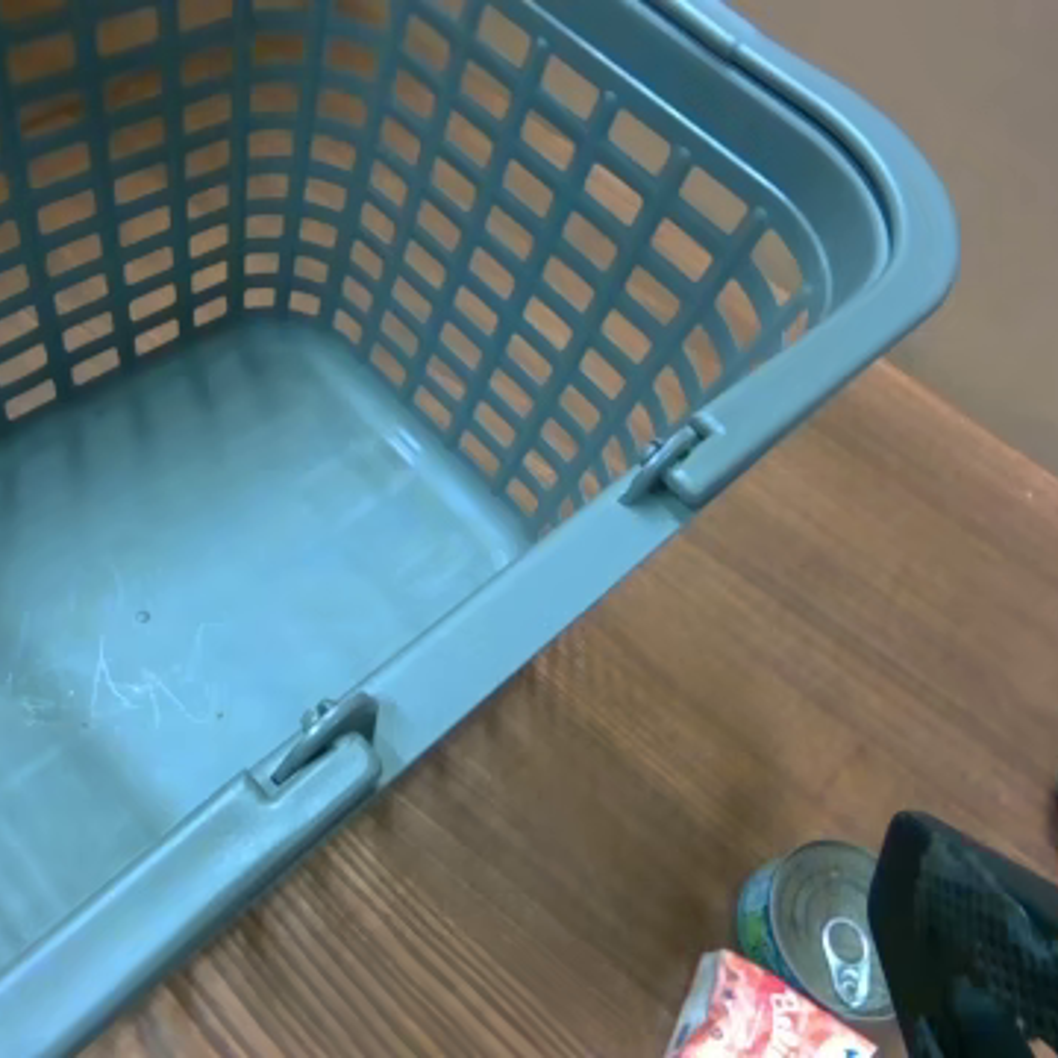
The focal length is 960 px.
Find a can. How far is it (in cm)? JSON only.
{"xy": [803, 936], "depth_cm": 41.0}
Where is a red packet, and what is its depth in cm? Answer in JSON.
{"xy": [753, 1018], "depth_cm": 38.9}
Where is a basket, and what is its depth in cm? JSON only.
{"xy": [113, 365], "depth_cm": 47.6}
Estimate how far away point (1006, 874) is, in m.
0.078
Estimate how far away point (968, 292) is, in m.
0.618
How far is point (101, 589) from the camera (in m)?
0.435
